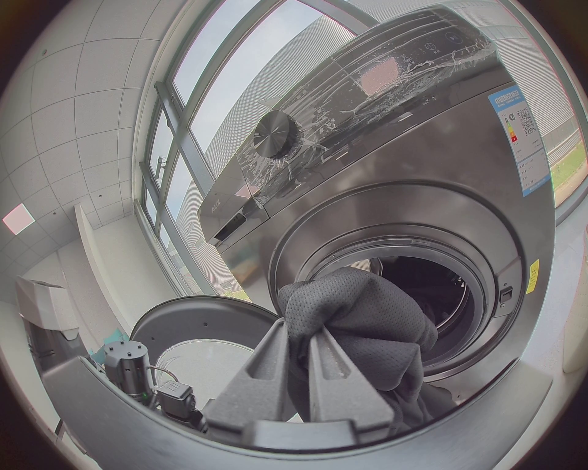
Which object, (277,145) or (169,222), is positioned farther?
(169,222)

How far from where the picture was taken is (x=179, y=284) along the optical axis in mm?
2718

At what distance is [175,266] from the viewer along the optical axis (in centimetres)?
280.1

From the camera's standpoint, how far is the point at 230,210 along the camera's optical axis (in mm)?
263

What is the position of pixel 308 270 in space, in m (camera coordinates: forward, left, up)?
(0.253, -0.023, -0.057)

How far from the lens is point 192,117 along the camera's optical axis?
3.682ft

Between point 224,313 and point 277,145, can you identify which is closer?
point 277,145

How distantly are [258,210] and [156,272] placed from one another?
3821mm

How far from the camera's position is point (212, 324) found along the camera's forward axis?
0.846 ft

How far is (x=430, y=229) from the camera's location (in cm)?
14.4

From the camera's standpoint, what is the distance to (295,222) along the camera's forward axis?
0.723 ft

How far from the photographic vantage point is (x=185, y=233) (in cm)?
207.0

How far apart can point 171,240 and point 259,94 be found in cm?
233.8

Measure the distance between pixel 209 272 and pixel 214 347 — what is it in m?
2.135

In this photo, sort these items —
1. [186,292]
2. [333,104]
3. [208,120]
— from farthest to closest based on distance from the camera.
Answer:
1. [186,292]
2. [208,120]
3. [333,104]

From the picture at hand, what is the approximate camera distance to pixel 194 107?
1033mm

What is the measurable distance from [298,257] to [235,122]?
1.166 metres

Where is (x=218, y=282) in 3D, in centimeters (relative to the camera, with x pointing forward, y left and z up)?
(205.8, 106.1, -66.7)

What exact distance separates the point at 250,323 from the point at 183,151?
152.3 cm

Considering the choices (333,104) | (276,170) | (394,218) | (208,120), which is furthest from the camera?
(208,120)

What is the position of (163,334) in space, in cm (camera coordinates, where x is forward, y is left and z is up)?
(22.6, 25.7, -19.6)

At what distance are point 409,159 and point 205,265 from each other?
239.5 cm

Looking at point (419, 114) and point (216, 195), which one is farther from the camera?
point (216, 195)
